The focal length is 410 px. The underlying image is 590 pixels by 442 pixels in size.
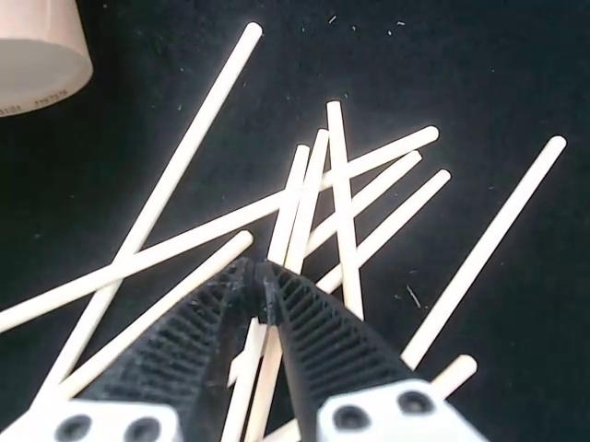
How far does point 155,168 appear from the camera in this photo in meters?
0.149

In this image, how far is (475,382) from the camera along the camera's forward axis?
149mm

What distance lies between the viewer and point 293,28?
15.8cm

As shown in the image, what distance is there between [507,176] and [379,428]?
0.394 ft

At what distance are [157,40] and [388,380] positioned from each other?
140 mm

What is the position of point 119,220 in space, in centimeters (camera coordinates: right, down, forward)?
(-6.4, 0.0, 14.6)

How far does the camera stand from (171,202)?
0.147 m

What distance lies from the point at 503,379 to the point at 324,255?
79 millimetres

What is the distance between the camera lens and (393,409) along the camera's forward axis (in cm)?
7.6

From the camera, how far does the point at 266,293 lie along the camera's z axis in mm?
117

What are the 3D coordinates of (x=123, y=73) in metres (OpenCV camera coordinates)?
(-0.065, -0.054, 0.151)

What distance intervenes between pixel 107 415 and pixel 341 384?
1.72 inches

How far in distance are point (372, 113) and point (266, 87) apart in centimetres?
4.1

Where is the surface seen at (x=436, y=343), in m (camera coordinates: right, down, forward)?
(0.047, 0.044, 0.148)

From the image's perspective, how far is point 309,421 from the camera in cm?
8.3

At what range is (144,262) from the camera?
0.457 feet

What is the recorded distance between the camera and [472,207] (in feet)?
0.512

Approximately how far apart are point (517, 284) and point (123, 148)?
0.152m
